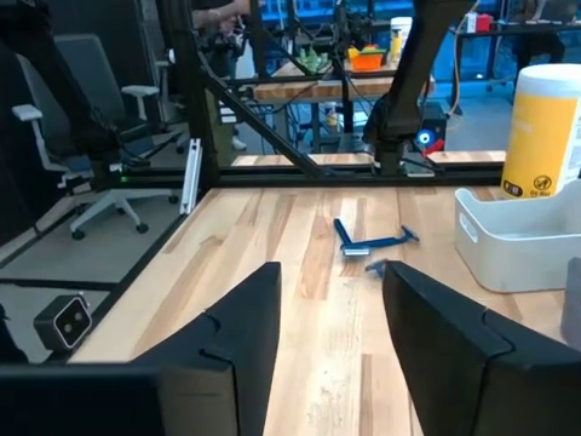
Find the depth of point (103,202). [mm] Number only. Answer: 2495
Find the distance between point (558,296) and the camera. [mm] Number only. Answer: 448
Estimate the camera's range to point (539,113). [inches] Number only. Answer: 21.5
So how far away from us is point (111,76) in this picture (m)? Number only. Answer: 2.283
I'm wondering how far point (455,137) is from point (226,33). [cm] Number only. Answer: 216.7
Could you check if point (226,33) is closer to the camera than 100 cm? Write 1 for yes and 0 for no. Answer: 0
